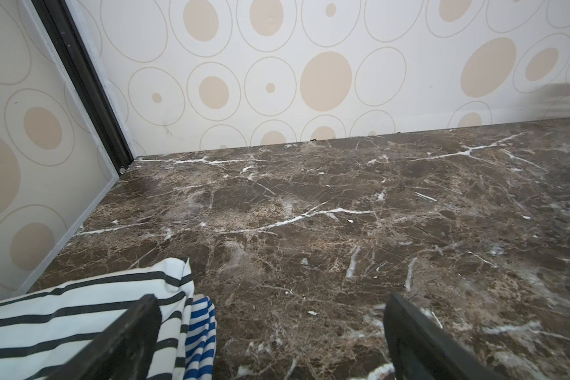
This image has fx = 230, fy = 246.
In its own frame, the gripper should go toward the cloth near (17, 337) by seventeen centimetres to the left and seven centimetres down.
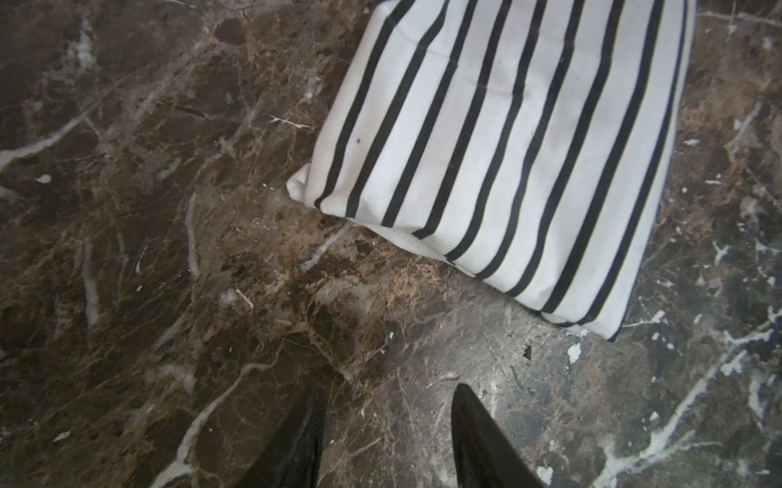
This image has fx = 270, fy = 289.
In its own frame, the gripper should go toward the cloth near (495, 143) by five centimetres to the right and seven centimetres up.
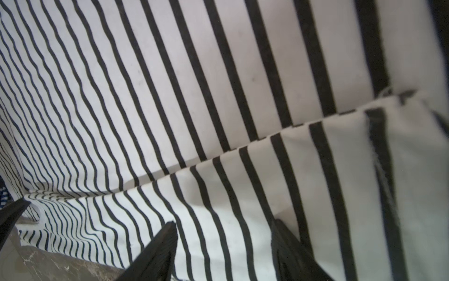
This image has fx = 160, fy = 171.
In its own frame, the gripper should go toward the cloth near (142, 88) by six centimetres to the left and seven centimetres up.
